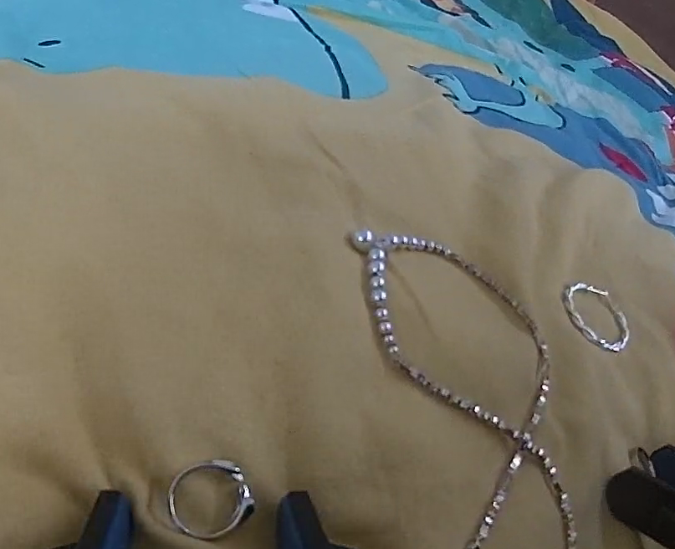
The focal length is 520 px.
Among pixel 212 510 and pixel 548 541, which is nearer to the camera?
pixel 212 510

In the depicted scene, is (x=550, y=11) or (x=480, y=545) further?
(x=550, y=11)

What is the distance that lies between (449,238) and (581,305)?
0.072 m

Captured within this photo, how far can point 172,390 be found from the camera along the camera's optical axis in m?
0.113

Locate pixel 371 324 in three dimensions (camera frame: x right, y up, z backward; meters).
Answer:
(0.010, -0.015, -0.153)

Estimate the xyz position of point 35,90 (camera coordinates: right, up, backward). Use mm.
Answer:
(-127, 89, -191)

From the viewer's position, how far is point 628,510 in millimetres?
137

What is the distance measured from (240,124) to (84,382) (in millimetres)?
140

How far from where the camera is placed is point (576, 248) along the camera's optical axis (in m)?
0.253

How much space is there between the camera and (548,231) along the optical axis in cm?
25.2

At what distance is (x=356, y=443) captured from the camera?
0.400 feet

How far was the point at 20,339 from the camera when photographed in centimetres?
10.7

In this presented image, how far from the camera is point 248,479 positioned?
4.13 inches

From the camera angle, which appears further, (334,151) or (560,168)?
(560,168)

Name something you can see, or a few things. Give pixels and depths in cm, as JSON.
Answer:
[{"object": "stone", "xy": [211, 499], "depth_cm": 9.8}, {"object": "yellow dinosaur duvet", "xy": [46, 227], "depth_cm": 13.5}]

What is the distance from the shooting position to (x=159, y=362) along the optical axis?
11.7 cm

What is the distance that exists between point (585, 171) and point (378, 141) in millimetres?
188

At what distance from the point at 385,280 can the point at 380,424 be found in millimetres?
55
